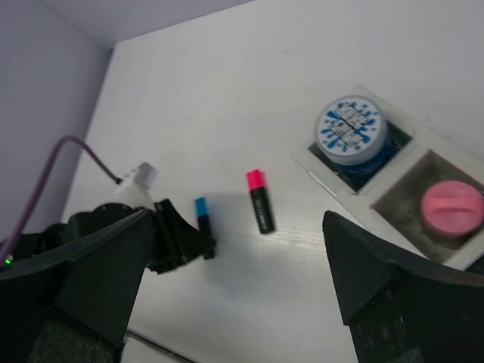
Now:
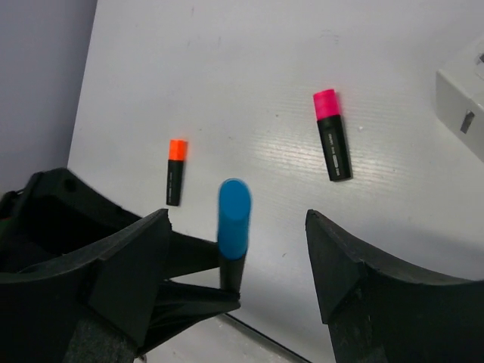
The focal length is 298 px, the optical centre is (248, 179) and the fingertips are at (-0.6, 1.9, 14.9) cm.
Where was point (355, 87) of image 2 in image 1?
[274, 168]
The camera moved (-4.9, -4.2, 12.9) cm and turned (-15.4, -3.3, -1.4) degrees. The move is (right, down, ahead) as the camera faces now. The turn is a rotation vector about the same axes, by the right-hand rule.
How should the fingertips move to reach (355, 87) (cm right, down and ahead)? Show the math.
In image 1: (274, 168)
Lens distortion: small
Without the rotation = (274, 168) rotated by (15.4, 3.3, 1.4) degrees = (294, 85)
Shift in x = 294 - 355 = -61 px
Pixels from centre = 294 - 248 = 46 px
Depth = (focal length × move right - pixels from centre × move ahead) / shift = (298 × (-4.9) - 46 × 12.9) / (-61) = (-1460.2 - 593.4) / (-61) = -2053.6 / (-61) = 33.7 cm
Right of the camera ≈ 12.2 cm
Down from the camera ≈ -10.5 cm
Offset = (right, down, depth) - fingertips = (12.2, -10.5, 33.7) - (-0.6, 1.9, 14.9) = (12.8, -12.4, 18.8) cm
Between the fingers? no
